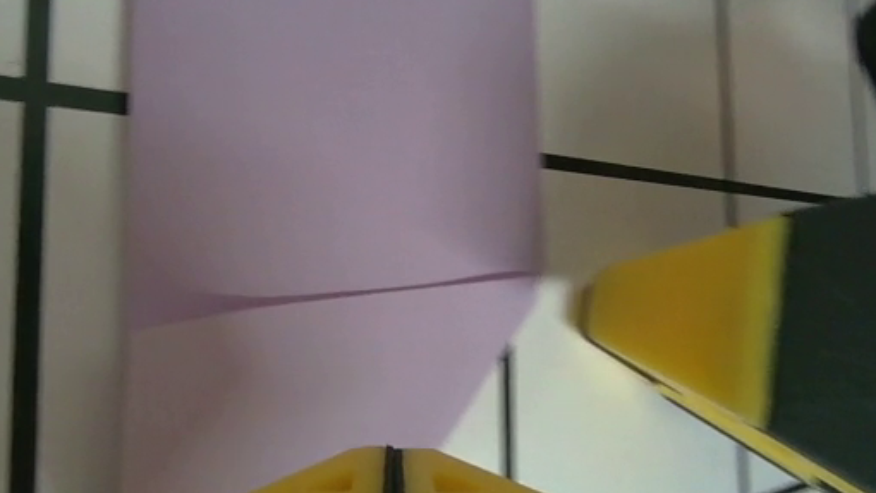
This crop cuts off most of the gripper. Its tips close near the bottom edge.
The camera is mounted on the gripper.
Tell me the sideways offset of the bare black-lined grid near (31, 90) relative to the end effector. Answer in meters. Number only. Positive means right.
-0.057
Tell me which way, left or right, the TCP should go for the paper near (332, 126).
left
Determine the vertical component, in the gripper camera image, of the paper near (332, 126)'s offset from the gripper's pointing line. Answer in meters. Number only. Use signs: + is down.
-0.031
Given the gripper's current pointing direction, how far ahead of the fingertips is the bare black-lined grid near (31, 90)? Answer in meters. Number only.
0.036
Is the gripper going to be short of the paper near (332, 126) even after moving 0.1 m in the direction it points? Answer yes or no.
no
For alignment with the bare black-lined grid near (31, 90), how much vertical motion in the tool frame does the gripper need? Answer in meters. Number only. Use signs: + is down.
-0.045
